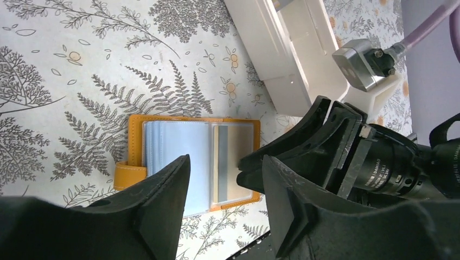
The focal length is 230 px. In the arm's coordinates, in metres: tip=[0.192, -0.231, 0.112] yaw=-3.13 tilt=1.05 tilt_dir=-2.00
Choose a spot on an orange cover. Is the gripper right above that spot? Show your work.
Orange cover: at (129, 170)
Where the gripper would land: (167, 153)
Gap right in the image ≈ -0.039 m
Gap up in the image ≈ -0.013 m
Image right, in the arm's axes = (cos(yaw), sin(yaw)) = (cos(-3.13), sin(-3.13)) = (-1.000, -0.012)
Image up, in the arm's axes = (-sin(yaw), cos(yaw)) = (0.012, -1.000)
Move = gap right × image right + gap up × image up = -0.039 × (-1.000, -0.012) + (-0.013) × (0.012, -1.000) = (0.039, 0.013) m
New position = tip + move = (0.192, -0.231) + (0.039, 0.013) = (0.231, -0.218) m
Distance to move = √(0.039² + 0.013²) = 0.041 m
Lined up (within 0.02 m)? 0.041 ≥ 0.02, so no
